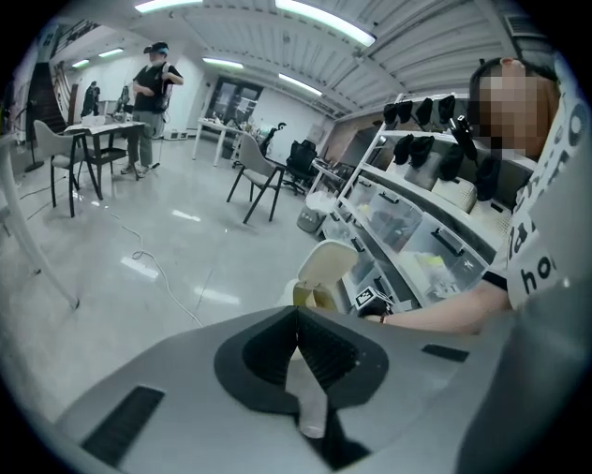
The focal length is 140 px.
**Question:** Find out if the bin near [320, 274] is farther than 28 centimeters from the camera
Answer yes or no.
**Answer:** yes

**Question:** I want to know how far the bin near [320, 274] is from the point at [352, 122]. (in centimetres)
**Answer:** 459

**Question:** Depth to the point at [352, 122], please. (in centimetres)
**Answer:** 322

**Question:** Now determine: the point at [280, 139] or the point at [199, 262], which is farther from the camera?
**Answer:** point at [280, 139]

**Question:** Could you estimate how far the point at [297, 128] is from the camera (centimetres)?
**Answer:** 429

